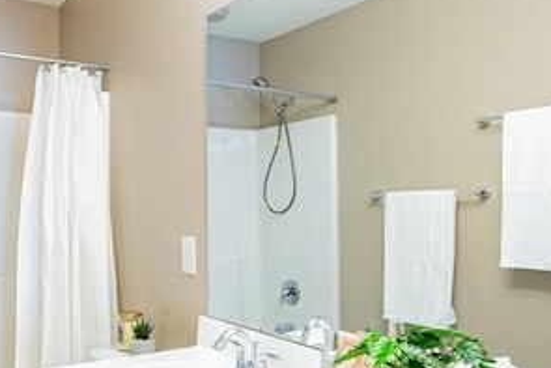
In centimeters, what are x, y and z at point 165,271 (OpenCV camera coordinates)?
(-44, 35, 210)

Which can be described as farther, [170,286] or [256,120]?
[170,286]

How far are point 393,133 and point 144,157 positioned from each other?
1204 millimetres

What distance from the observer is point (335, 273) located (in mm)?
1495

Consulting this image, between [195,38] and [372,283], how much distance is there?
109 cm

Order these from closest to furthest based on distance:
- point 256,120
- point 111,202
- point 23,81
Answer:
1. point 256,120
2. point 111,202
3. point 23,81

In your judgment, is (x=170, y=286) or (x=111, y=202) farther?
(x=111, y=202)

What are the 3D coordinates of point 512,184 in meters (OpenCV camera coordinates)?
(0.44, 0.00, 1.13)

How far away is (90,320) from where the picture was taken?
7.46ft

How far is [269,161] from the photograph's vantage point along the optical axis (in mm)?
1706

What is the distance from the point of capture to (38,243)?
7.44 ft

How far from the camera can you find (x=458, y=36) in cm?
125

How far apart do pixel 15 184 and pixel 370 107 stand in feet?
7.36

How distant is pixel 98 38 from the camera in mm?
2651

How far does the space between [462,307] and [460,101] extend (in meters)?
0.43

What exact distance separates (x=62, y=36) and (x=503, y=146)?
269 centimetres

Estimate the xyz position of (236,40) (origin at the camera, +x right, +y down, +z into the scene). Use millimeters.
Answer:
(-138, -462, 1801)

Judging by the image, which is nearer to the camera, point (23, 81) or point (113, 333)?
point (113, 333)

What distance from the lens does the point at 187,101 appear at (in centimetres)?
199

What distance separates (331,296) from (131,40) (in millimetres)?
1476

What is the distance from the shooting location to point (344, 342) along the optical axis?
1357 millimetres

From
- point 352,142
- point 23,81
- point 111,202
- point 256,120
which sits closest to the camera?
point 352,142

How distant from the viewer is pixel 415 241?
1303 mm
